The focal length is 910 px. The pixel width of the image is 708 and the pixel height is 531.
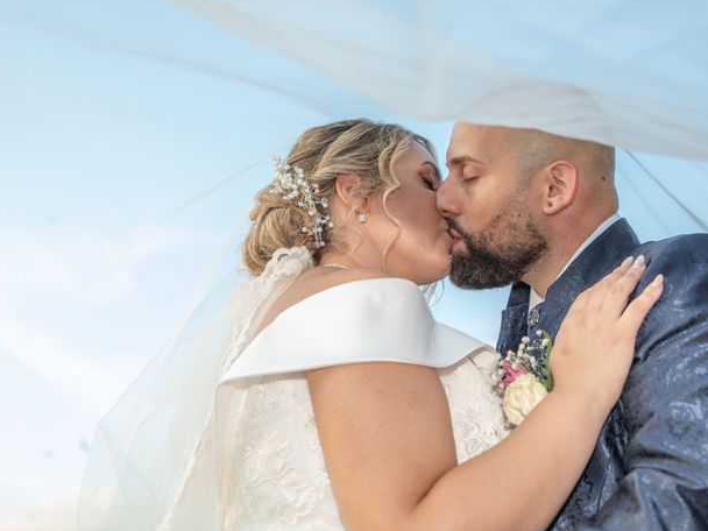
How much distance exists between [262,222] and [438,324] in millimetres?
1027

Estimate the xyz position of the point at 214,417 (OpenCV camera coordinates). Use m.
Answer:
(-0.46, 0.50, 3.02)

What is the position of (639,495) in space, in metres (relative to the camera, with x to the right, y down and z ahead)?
(0.75, 0.61, 2.39)

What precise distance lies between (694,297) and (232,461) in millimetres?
1585

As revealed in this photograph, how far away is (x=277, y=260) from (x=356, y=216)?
401 mm

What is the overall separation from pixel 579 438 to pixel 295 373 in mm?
962

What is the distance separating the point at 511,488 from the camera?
2450 mm

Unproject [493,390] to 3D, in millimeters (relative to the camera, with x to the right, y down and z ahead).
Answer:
(500, 450, 3263)

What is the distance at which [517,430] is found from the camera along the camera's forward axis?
2609 millimetres

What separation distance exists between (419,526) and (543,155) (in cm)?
180

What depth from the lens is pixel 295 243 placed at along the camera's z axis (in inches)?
150

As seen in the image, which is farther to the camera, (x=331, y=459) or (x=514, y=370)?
(x=514, y=370)

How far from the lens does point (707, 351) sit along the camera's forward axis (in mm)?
2530

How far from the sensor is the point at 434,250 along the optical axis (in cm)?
388

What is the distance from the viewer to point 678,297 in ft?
8.81

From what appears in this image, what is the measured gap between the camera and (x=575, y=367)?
9.05 feet

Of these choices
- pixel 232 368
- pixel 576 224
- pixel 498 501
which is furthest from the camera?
pixel 576 224

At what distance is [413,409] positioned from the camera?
8.71 feet

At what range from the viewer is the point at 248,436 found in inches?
120

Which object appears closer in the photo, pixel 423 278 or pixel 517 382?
pixel 517 382

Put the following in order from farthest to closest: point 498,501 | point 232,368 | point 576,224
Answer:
point 576,224 > point 232,368 > point 498,501

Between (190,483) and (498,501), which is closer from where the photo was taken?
(498,501)

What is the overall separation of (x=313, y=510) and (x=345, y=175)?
1462 mm
